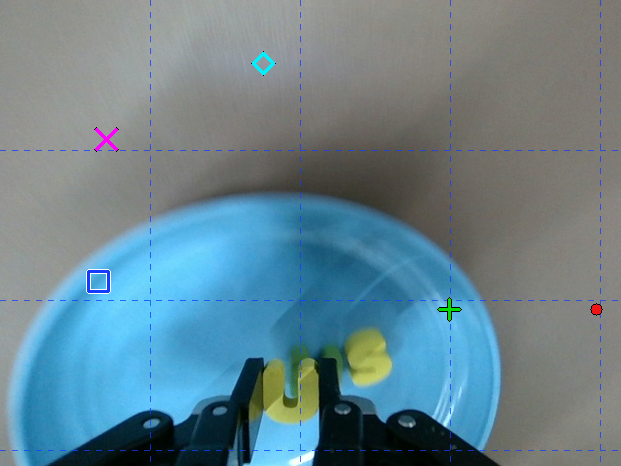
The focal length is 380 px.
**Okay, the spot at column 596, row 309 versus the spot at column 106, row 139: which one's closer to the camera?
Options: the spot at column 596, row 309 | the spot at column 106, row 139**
the spot at column 106, row 139

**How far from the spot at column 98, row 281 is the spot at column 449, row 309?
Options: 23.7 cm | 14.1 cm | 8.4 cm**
14.1 cm

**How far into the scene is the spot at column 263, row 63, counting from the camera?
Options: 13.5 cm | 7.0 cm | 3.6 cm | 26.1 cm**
13.5 cm

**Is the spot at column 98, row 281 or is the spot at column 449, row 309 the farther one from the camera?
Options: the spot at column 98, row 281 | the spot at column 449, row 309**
the spot at column 449, row 309

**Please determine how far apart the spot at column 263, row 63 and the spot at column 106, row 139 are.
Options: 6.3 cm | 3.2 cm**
6.3 cm

